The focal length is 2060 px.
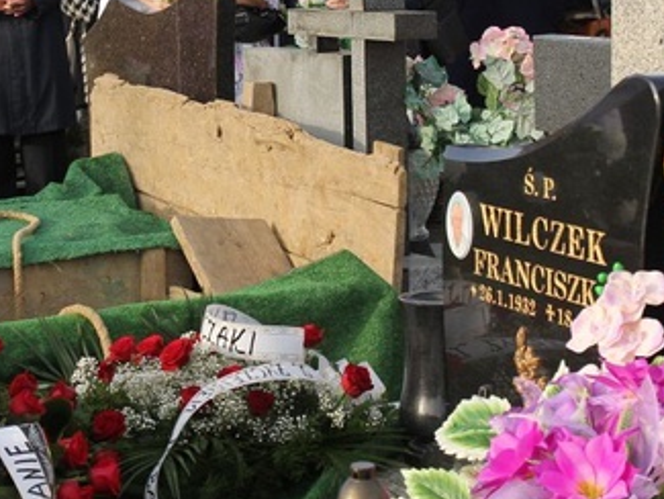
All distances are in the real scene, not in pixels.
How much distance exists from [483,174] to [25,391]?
115 centimetres

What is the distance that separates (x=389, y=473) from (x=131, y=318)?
807 mm

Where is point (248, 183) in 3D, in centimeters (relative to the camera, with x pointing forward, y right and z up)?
(664, -27, 21)

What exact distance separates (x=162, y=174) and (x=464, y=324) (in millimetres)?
2651

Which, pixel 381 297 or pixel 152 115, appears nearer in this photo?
pixel 381 297

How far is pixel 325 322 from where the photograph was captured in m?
5.47

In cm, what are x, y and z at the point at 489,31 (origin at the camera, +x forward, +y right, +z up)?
(725, 56, 77)

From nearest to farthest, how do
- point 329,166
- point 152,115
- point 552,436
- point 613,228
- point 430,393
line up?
point 552,436, point 613,228, point 430,393, point 329,166, point 152,115

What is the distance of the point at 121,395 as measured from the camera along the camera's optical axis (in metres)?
4.80

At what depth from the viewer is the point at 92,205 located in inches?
289

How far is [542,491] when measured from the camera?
3342mm

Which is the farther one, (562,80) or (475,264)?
(562,80)

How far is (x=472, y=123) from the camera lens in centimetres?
693

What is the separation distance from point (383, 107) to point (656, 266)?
2072 mm

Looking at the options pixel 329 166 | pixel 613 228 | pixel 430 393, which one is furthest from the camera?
pixel 329 166

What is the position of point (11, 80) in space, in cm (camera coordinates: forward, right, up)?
(907, -142, 75)

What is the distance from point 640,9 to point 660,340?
1.46m

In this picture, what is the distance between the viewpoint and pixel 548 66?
6.12 metres

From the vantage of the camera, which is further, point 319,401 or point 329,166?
point 329,166

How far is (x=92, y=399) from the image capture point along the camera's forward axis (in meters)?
4.79

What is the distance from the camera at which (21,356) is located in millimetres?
5020

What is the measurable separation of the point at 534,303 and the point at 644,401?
4.12 feet

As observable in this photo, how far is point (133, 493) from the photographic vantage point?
15.4 ft
